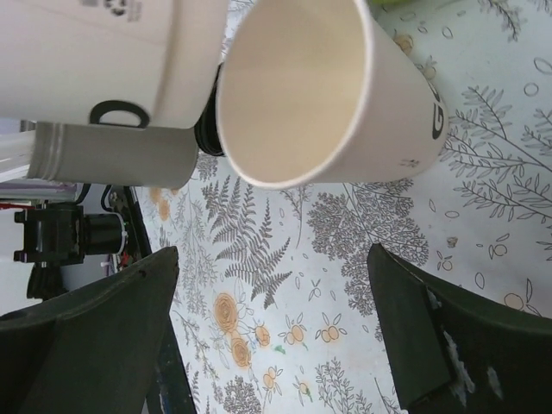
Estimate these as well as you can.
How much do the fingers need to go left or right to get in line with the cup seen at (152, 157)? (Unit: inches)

left: 5.2 inches

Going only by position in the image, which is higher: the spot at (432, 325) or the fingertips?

the fingertips

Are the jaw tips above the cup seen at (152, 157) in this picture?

no

